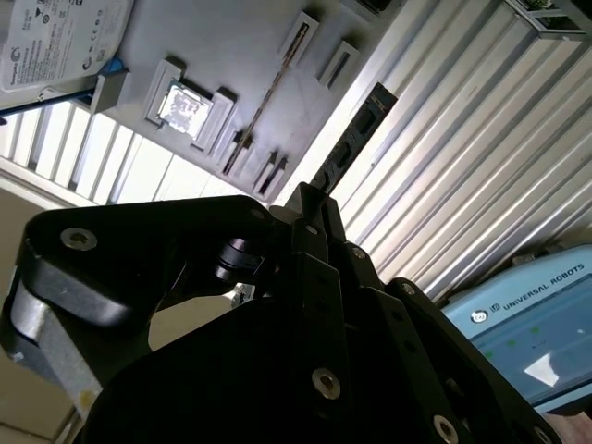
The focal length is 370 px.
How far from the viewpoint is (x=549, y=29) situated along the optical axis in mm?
259

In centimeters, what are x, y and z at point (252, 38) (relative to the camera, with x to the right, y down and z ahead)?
(-3.3, -14.3, 28.5)

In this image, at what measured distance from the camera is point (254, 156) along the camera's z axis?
1.088 feet

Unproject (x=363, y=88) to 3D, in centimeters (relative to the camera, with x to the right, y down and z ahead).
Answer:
(5.7, -11.0, 30.3)

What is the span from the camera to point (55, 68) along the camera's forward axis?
22.7 centimetres

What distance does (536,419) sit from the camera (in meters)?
0.080

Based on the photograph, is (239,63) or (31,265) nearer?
(31,265)

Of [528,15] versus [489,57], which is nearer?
[528,15]

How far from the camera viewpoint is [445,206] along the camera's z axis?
0.354 m

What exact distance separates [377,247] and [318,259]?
0.289m

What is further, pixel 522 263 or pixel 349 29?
pixel 522 263

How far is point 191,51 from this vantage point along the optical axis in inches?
11.43

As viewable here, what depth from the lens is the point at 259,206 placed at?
11.2 centimetres

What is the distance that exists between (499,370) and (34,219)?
0.472 meters

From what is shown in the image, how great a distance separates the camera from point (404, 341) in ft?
0.264

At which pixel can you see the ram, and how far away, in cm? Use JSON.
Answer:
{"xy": [267, 92], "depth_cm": 30.4}

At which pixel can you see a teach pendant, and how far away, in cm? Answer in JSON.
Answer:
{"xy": [536, 324], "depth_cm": 37.4}

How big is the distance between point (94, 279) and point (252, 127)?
267 millimetres

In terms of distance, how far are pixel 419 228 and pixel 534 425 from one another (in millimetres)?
300
